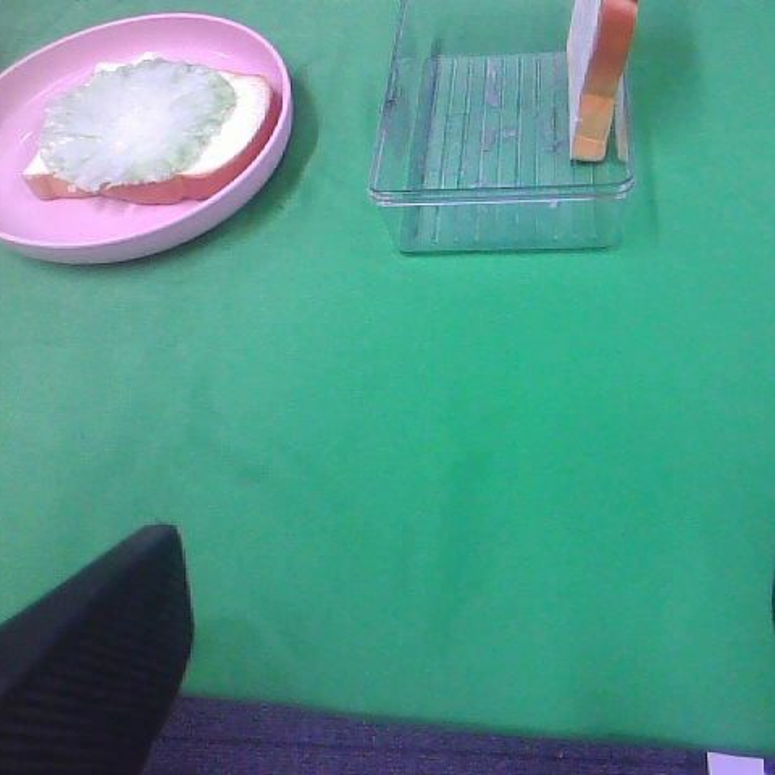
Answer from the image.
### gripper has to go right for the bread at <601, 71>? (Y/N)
Y

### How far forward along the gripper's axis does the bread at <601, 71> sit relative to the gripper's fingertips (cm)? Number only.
33.0

